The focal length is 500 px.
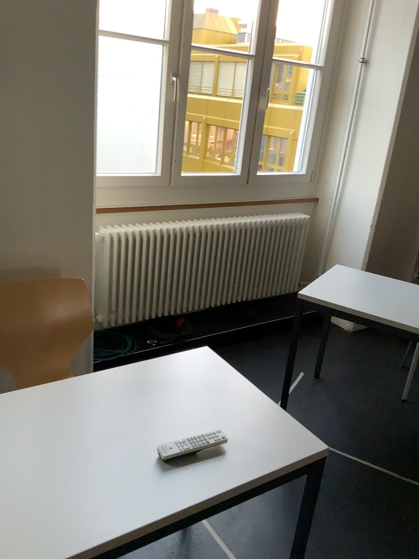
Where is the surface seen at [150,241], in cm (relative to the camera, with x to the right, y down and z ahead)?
(-35, -22, 297)

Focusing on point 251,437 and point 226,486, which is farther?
point 251,437

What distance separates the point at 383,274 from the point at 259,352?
49.7 inches

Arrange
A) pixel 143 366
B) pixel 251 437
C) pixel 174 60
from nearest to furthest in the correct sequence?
1. pixel 251 437
2. pixel 143 366
3. pixel 174 60

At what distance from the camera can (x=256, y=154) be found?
3.38 meters

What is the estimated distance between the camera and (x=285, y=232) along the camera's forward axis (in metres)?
3.56

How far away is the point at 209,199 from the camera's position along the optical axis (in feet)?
10.7

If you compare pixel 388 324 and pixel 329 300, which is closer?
pixel 388 324

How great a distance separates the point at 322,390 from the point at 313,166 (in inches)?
66.8

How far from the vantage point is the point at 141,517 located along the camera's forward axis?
107cm

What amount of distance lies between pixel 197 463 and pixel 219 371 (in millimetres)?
441

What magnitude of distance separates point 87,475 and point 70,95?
1493 mm

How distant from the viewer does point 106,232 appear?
2792 mm

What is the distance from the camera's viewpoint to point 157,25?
8.84 feet

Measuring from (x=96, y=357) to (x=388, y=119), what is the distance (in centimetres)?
239

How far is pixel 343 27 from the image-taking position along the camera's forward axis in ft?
11.0

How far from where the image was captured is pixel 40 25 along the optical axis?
1.86 meters

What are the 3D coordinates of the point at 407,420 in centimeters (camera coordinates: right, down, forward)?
(107, 76, 273)

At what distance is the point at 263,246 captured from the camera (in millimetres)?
3504

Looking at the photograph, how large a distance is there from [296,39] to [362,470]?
3.12m

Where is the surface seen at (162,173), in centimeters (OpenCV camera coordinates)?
(-28, -64, 302)

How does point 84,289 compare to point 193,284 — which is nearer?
point 84,289

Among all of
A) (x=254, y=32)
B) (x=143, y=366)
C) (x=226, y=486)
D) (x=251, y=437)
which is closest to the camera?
(x=226, y=486)
